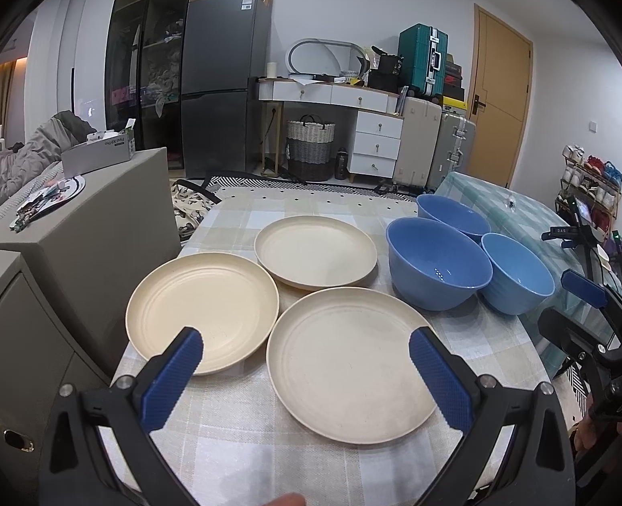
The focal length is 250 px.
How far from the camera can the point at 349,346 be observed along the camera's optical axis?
0.880 feet

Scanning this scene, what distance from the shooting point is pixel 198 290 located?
32.2cm

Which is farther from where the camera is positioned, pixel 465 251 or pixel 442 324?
pixel 465 251

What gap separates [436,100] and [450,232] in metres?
1.740

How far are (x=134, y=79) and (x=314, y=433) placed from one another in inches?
90.66

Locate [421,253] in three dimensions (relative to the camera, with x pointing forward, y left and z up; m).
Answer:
(0.380, -0.182, 0.000)

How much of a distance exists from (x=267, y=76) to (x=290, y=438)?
1.893 meters

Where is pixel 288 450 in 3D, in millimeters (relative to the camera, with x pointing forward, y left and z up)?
(170, 20, -178)

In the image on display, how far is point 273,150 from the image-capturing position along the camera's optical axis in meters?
1.926

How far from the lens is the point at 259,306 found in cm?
31.0

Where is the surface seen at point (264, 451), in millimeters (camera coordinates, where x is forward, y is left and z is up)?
(166, 41, -179)

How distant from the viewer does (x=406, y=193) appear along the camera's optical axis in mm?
1807

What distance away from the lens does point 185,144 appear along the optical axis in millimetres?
1539

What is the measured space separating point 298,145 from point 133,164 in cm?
142.9

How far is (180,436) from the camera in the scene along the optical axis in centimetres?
16.0

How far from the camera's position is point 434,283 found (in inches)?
10.06

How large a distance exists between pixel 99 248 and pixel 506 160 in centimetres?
336.1

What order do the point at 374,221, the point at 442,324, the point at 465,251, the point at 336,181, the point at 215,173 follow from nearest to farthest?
the point at 442,324, the point at 465,251, the point at 374,221, the point at 215,173, the point at 336,181

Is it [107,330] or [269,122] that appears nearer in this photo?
[107,330]

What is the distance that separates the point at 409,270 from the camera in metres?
0.276

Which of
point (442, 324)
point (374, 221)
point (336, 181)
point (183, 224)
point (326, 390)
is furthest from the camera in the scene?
point (336, 181)

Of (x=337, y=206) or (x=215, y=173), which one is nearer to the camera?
(x=337, y=206)

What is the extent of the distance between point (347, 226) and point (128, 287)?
45.8cm
